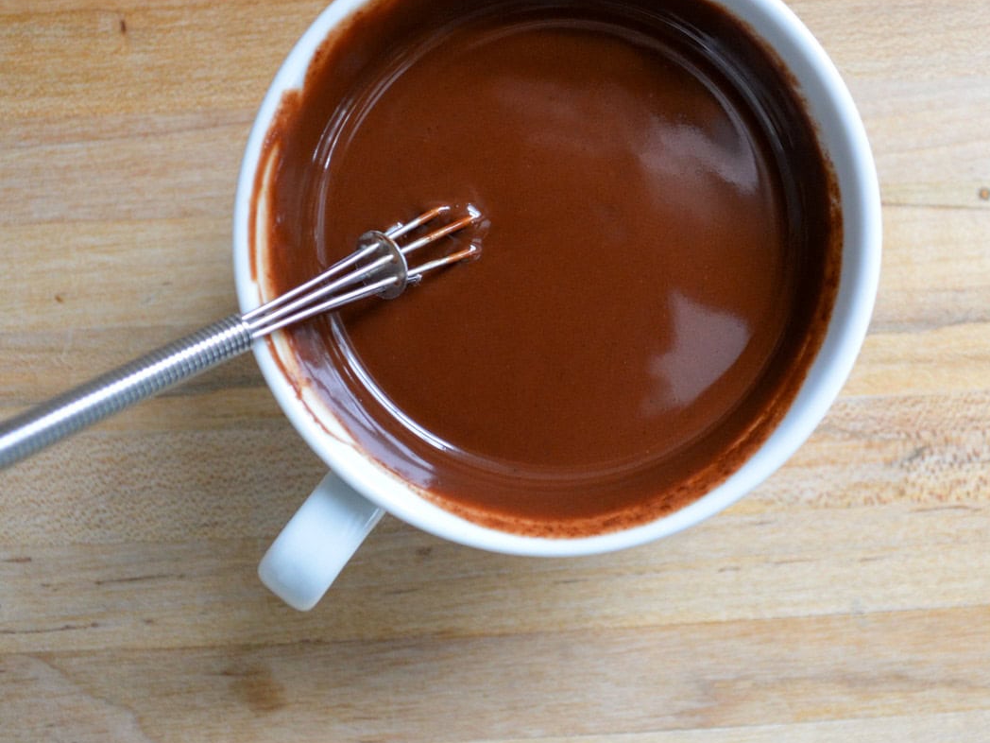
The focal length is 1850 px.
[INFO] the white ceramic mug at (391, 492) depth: 297 mm.
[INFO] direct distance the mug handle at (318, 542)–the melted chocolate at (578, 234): 68 mm.
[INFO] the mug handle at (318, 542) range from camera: 291 mm.
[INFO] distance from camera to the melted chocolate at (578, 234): 315 mm.
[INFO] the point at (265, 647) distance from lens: 347 mm.
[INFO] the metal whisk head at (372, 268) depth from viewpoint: 300 mm.
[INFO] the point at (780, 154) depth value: 323 mm.
